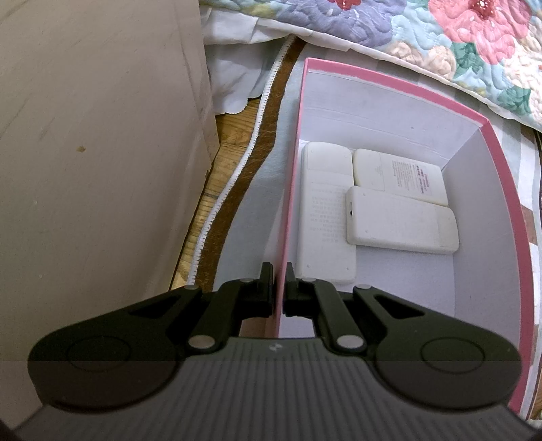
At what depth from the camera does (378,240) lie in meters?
0.22

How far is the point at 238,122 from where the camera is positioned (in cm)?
29.9

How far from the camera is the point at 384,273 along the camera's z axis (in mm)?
221

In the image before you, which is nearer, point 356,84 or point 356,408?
point 356,408

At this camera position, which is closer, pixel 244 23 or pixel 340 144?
pixel 244 23

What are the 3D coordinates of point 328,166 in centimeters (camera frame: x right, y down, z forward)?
(5.7, -4.7, 25.0)

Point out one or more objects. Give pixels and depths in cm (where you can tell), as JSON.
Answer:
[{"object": "pink box", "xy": [504, 176]}, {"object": "wooden floor", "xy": [223, 163]}, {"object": "grey-and-white checked cloth", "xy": [250, 203], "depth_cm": 24.6}, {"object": "floral quilt", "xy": [457, 44], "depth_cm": 18.9}, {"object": "pink-rimmed white box", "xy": [389, 78]}]

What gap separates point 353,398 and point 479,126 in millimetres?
284

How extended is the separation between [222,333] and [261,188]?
0.638ft

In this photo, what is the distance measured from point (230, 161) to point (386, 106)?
0.18 metres

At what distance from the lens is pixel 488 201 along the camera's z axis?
187 mm

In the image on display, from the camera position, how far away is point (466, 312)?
7.58 inches

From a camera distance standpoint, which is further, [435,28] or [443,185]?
[443,185]

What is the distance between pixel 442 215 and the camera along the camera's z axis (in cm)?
23.8

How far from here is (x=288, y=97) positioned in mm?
278

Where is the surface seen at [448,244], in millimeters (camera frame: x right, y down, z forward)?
(192, 35, 227)

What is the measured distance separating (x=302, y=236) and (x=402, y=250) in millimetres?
107

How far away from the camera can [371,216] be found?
0.742 feet
